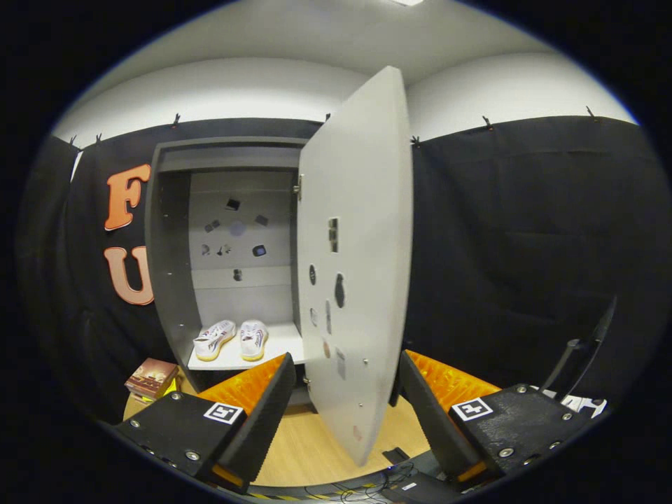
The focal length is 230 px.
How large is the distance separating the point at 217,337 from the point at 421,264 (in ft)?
3.432

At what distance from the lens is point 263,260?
777 mm

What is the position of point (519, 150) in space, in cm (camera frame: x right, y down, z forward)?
(76.7, -51.5, 64.4)

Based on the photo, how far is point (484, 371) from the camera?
30.42 inches

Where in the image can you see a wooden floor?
(315,447)

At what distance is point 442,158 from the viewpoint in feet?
3.440

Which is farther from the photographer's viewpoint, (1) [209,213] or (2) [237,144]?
(1) [209,213]

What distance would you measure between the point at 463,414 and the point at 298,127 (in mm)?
1266

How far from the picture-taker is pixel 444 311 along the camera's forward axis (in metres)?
1.035

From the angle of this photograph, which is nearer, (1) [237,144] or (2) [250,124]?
(1) [237,144]

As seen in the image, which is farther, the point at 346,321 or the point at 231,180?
the point at 231,180

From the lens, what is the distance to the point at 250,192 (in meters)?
0.743

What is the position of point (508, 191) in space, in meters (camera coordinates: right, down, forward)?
(0.714, -0.303, 0.732)

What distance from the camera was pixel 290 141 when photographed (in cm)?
43.2

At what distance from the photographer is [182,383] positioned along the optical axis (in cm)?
65.4

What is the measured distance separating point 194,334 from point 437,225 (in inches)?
46.83

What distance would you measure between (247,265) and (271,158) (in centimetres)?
43.1

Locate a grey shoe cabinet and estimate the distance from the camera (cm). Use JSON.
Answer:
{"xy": [170, 266], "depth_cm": 49.6}

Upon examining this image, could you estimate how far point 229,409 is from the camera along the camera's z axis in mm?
66
